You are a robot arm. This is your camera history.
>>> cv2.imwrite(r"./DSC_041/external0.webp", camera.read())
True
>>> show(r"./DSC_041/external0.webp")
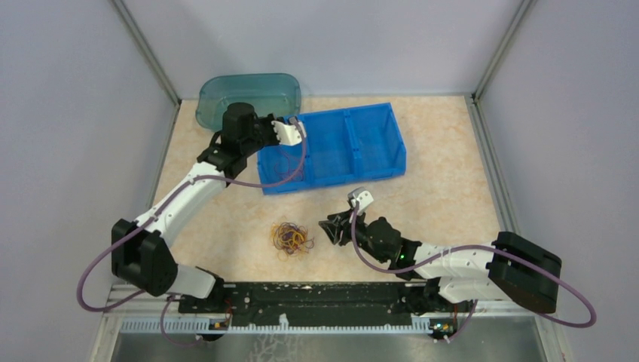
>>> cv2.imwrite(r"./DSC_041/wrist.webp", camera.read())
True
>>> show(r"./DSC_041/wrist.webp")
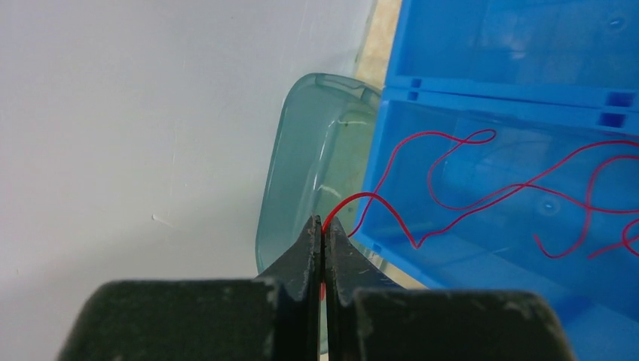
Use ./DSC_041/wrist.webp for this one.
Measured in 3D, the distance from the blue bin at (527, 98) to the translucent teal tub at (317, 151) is 38cm.
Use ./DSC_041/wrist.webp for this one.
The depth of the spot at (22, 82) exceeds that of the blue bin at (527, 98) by 13cm.
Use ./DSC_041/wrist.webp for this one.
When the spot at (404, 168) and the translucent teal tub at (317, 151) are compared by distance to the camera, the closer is the spot at (404, 168).
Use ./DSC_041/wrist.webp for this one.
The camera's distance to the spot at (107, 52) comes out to 36cm.
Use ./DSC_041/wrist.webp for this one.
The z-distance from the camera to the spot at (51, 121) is 36cm.
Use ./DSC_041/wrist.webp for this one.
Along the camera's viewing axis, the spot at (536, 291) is 28cm out.
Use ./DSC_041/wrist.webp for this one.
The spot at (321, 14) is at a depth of 47cm.
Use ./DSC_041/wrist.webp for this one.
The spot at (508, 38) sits 31cm from the camera.
